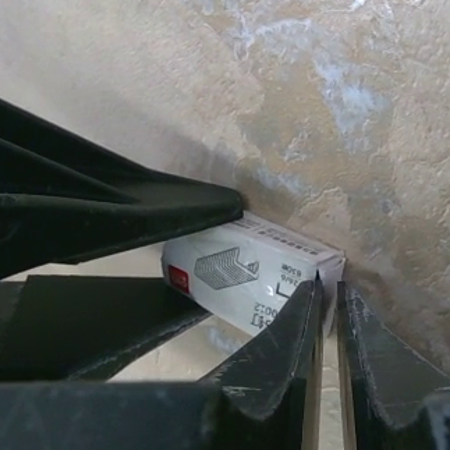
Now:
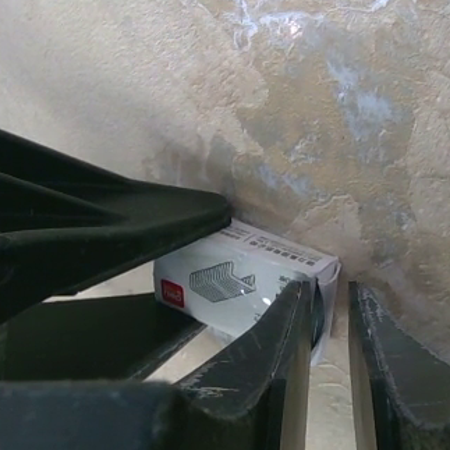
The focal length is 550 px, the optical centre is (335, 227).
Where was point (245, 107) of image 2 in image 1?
[244, 114]
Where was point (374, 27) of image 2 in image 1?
[354, 24]
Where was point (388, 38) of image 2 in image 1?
[367, 33]
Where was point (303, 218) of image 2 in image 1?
[297, 215]
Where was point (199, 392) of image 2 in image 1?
on the gripper
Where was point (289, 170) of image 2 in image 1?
[283, 169]
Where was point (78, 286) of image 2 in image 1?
[81, 256]
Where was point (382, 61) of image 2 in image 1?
[363, 56]
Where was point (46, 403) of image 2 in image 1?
on the gripper
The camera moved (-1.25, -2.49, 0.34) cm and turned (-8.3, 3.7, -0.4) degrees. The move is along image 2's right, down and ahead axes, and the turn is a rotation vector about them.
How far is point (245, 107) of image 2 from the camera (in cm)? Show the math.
Same point in image 1: (244, 114)
Lens distortion: small
Without the rotation = (244, 114) rotated by (8.3, -3.7, 0.4) degrees = (203, 25)
Parallax in y = 25 − 107 = -82 px
Pixels from centre = 25 − 227 = -202 px
Depth = (focal length × move down − pixels from centre × move ahead) / parallax = (550 × (-2.49) − (-202) × 0.34) / (-82) = (-1369.5 − (-68.68)) / (-82) = -1300.82 / (-82) = 15.9 cm
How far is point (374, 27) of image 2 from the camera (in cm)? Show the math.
Same point in image 1: (354, 24)
Lens distortion: small
Without the rotation = (354, 24) rotated by (8.3, -3.7, 0.4) degrees = (320, -72)
Parallax in y = -72 − 27 = -99 px
Pixels from centre = -72 − 227 = -299 px
Depth = (focal length × move down − pixels from centre × move ahead) / parallax = (550 × (-2.49) − (-299) × 0.34) / (-99) = (-1369.5 − (-101.66)) / (-99) = -1267.84 / (-99) = 12.8 cm
